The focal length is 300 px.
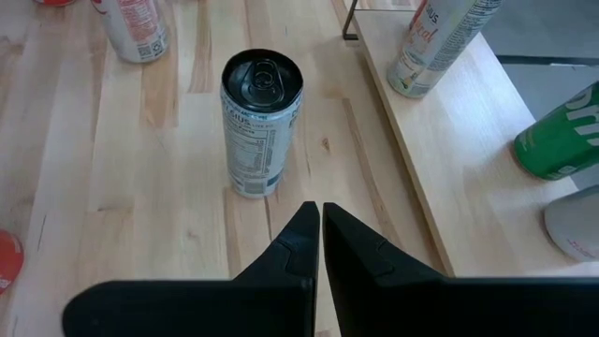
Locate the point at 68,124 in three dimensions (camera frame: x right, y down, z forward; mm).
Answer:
(-254, -47, 333)

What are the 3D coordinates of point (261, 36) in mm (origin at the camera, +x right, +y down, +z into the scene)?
(-54, -189, 442)

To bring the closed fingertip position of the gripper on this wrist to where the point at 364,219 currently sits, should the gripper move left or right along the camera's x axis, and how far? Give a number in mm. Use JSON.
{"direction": "right", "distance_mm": 63}

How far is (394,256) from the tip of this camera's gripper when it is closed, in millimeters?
44

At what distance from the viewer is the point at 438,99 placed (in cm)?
37.6

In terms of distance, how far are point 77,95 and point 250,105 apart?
10.95 inches

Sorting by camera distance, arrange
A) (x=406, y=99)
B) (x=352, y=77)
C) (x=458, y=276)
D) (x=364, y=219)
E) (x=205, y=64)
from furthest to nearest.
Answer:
(x=352, y=77)
(x=205, y=64)
(x=406, y=99)
(x=364, y=219)
(x=458, y=276)

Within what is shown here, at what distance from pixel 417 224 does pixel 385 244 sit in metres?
0.300

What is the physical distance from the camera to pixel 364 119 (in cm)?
40.2

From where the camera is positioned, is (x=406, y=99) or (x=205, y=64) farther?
(x=205, y=64)

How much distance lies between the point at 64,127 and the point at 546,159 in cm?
51.9

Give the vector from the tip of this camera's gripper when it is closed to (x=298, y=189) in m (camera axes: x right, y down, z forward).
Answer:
(-0.011, 0.008, 0.233)

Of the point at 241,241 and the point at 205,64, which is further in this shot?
the point at 205,64

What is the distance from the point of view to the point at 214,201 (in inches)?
12.62

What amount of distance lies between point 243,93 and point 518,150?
0.325m

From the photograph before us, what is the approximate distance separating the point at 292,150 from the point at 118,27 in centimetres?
23.6

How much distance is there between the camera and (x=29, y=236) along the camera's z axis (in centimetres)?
27.7

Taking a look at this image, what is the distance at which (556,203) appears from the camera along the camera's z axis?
0.311 m

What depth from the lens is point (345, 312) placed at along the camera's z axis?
7.8 centimetres

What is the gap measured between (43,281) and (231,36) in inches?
14.03

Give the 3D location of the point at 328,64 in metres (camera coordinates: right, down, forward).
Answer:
(0.044, -0.147, 0.438)

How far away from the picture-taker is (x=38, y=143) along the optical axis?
1.041 feet

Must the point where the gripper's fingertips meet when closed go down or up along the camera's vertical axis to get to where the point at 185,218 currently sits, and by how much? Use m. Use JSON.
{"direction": "down", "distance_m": 0.035}

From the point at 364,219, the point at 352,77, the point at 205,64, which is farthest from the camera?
the point at 352,77

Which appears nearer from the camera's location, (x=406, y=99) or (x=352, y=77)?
(x=406, y=99)

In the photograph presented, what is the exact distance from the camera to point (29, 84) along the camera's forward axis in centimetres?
34.6

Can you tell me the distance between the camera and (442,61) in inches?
12.35
